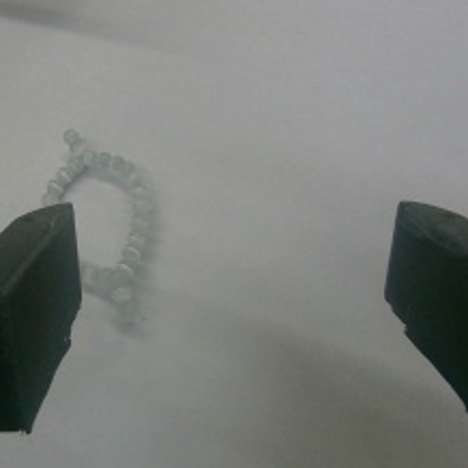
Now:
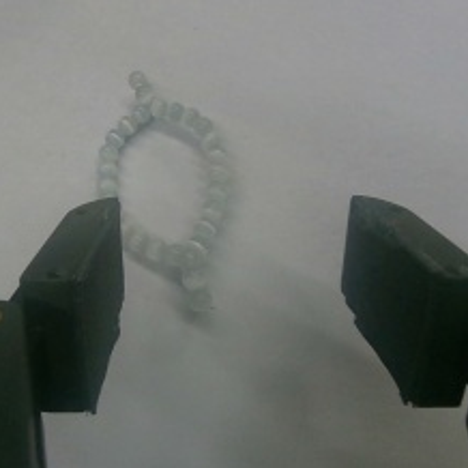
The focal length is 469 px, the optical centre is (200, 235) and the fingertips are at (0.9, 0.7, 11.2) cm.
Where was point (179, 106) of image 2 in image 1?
[106, 155]
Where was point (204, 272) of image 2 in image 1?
[129, 288]
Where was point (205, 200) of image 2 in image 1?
[130, 230]
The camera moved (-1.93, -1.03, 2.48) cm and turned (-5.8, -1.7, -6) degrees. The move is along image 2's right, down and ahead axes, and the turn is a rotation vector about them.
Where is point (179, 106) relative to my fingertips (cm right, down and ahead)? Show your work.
Same point in image 1: (106, 155)
Lens distortion: small
Corrected for the turn = (106, 155) rotated by (5.8, 1.7, 6) degrees = (130, 97)
Parallax in x = 130 - 179 = -49 px
Pixels from centre = 130 - 200 = -70 px
Depth = (focal length · move right - pixels from centre · move ahead) / parallax = (469 · (-1.93) - (-70) · 2.48) / (-49) = (-905.17 - (-173.6)) / (-49) = -731.57 / (-49) = 14.9 cm
Right of the camera = (x - centre x) · depth / focal length = (179 - 200) · 14.9 / 469 = -0.7 cm
Down from the camera = (y - centre y) · depth / focal length = (106 - 235) · 14.9 / 469 = -4.1 cm
From the fingertips = (right, down, depth) - fingertips = (-0.7, -4.1, 14.9) - (0.9, 0.7, 11.2) = (-1.6, -4.8, 3.7) cm
Would the fingertips close on that exact spot? no
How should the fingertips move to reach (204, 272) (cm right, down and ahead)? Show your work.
Same point in image 1: (129, 288)
Lens distortion: small
Corrected for the turn = (129, 288) rotated by (5.8, 1.7, 6) degrees = (141, 233)
Parallax in x = 141 - 204 = -63 px
Pixels from centre = 141 - 200 = -59 px
Depth = (focal length · move right - pixels from centre · move ahead) / parallax = (469 · (-1.93) - (-59) · 2.48) / (-63) = (-905.17 - (-146.32)) / (-63) = -758.85 / (-63) = 12.0 cm
Right of the camera = (x - centre x) · depth / focal length = (204 - 200) · 12.0 / 469 = 0.1 cm
Down from the camera = (y - centre y) · depth / focal length = (272 - 235) · 12.0 / 469 = 0.9 cm
From the fingertips = (right, down, depth) - fingertips = (0.1, 0.9, 12.0) - (0.9, 0.7, 11.2) = (-0.8, 0.2, 0.8) cm
Would the fingertips close on that exact spot? maybe
